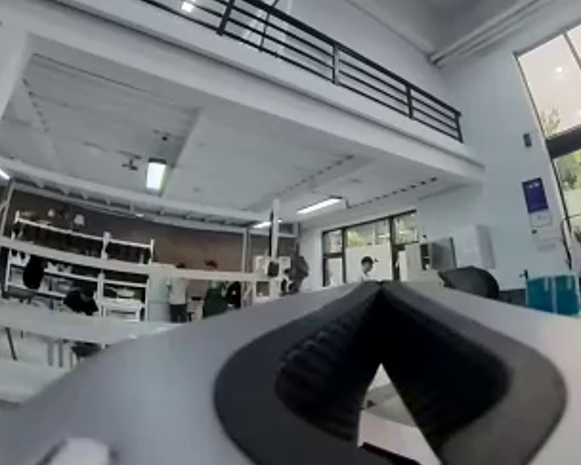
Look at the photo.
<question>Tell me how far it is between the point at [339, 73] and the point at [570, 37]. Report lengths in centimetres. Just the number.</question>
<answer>396.6</answer>
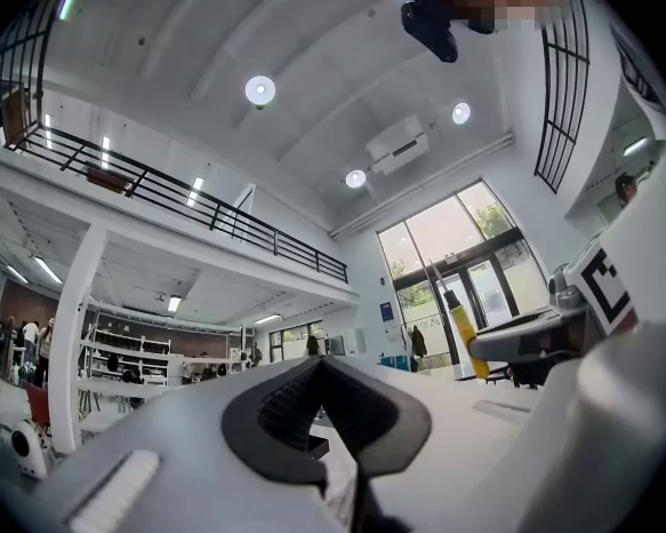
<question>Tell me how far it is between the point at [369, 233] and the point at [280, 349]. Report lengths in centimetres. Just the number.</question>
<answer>604.0</answer>
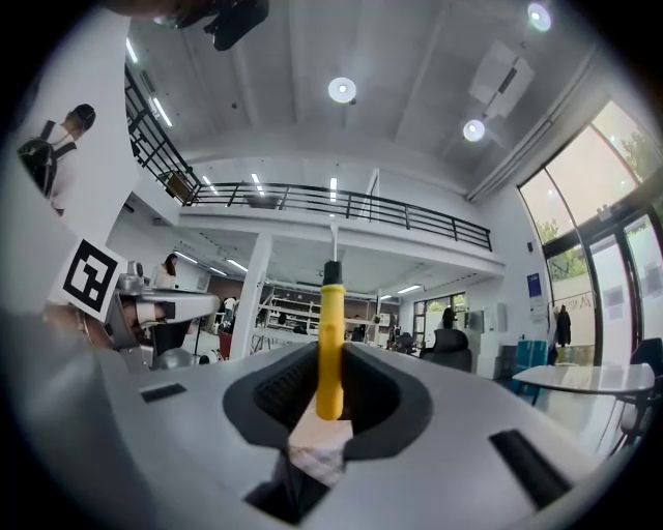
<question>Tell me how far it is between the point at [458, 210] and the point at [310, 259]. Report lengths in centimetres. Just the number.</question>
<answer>451.1</answer>
